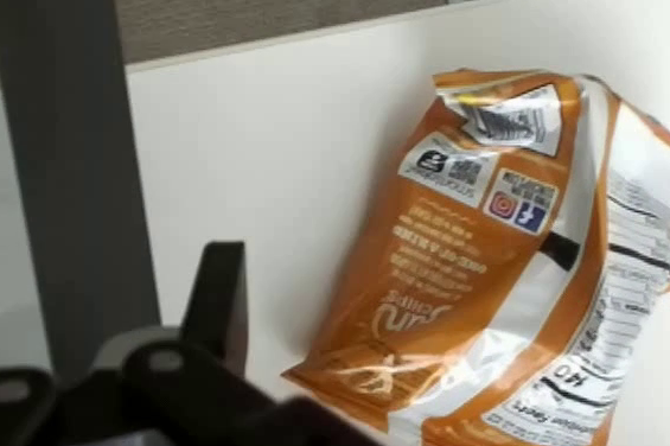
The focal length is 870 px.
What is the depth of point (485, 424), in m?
0.282
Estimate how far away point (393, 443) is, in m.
0.295
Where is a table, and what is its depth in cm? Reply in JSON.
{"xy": [223, 147], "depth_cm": 27.0}
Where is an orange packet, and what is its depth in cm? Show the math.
Pixel: (472, 266)
Opposite edges: (373, 196), (638, 333)
Size in the image = √((638 − 373)² + (333 − 196)²) = 298 px
Physical size ≈ 9.6 cm
Depth = focal length × physical size ÷ size in the image = 870 × 9.6 ÷ 298 = 28.0 cm
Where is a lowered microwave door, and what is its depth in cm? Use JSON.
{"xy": [69, 122], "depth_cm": 19.2}
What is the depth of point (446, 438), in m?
0.286
